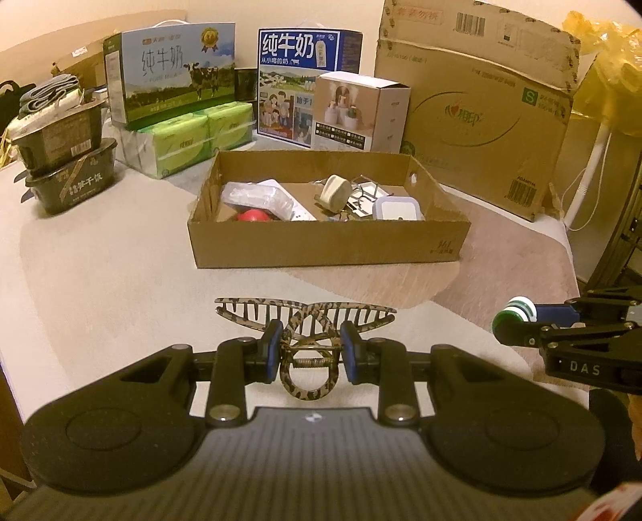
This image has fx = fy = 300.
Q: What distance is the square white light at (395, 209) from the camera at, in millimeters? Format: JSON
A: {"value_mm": 367}
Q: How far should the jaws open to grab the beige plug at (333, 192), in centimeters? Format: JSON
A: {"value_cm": 4.3}
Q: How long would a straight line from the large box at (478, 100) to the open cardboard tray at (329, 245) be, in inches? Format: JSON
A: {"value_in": 15.8}
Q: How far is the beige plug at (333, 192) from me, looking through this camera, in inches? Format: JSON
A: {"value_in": 16.0}
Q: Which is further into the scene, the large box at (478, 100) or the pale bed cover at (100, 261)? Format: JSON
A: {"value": "large box"}
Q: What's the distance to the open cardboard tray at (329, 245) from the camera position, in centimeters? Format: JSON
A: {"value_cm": 32.5}
